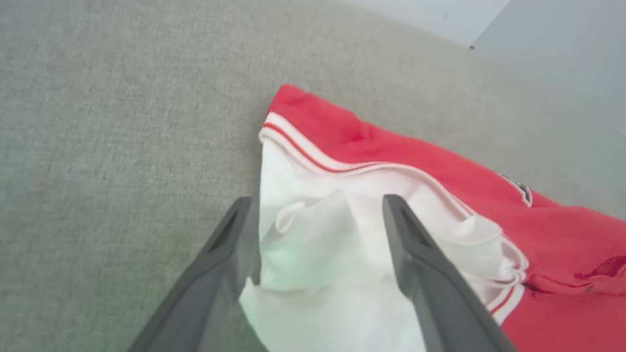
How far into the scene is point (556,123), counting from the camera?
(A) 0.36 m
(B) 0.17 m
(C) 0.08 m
(A)
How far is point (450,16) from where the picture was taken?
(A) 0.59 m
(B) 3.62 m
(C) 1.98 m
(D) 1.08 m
(A)
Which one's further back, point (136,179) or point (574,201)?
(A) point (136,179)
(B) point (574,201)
(B)
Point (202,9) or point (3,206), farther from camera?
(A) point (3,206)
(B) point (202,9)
(B)
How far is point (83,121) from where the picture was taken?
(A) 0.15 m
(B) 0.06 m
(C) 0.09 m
(A)
